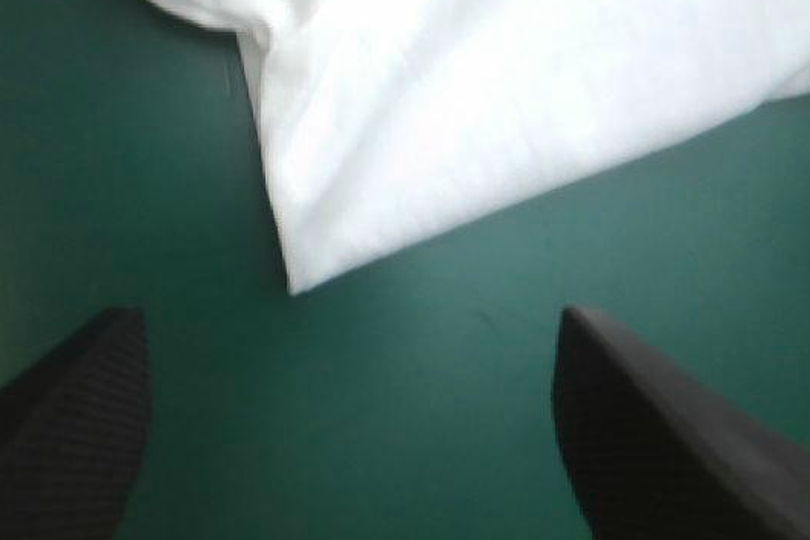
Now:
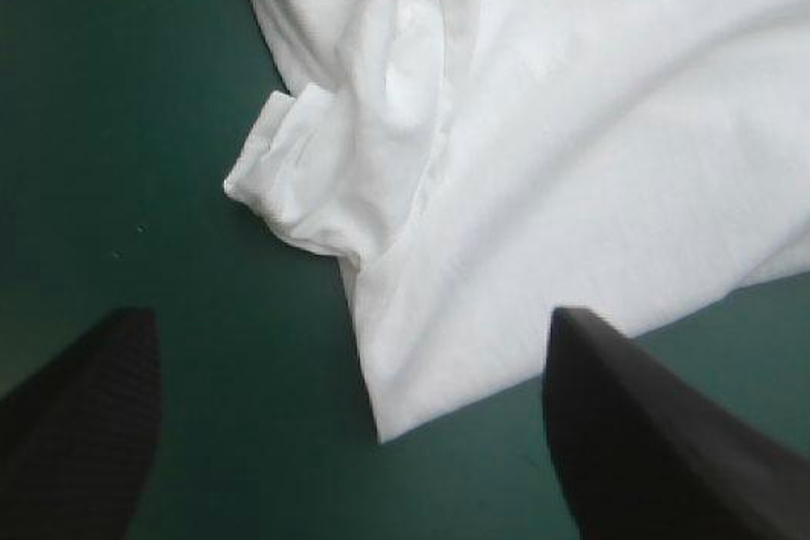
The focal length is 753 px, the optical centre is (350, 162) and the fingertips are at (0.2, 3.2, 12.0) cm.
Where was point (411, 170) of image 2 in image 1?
out of view
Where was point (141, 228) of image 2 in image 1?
out of view
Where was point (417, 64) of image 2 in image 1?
out of view
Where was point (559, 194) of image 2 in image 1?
out of view
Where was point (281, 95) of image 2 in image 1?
out of view
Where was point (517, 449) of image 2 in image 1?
[470, 302]
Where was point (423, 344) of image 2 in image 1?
[355, 160]
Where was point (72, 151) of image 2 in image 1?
out of view
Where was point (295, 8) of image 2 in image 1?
out of view
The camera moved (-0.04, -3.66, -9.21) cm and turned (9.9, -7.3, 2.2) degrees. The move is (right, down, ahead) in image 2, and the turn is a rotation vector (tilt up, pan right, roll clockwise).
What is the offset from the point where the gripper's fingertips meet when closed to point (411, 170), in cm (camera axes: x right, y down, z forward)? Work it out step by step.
Same point in image 1: out of view, so can't triangulate
Depth ≈ 29.1 cm
Right of the camera = (x − centre x) × depth ÷ focal length = (411 − 350) × 29.1 ÷ 753 = 2.4 cm
Down from the camera = (y − centre y) × depth ÷ focal length = (170 − 162) × 29.1 ÷ 753 = 0.3 cm
Offset = (right, down, depth) − fingertips = (2.4, 0.3, 29.1) − (0.2, 3.2, 12.0) = (2.2, -2.9, 17.1) cm
If I closed now, would that point be between the fingertips? no
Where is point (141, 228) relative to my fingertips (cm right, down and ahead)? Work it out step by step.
Same point in image 1: out of view, so can't triangulate
Depth ≈ 30.4 cm
Right of the camera = (x − centre x) × depth ÷ focal length = (141 − 350) × 30.4 ÷ 753 = -8.4 cm
Down from the camera = (y − centre y) × depth ÷ focal length = (228 − 162) × 30.4 ÷ 753 = 2.7 cm
Offset = (right, down, depth) − fingertips = (-8.4, 2.7, 30.4) − (0.2, 3.2, 12.0) = (-8.6, -0.5, 18.4) cm
If I closed now, would that point be between the fingertips? no
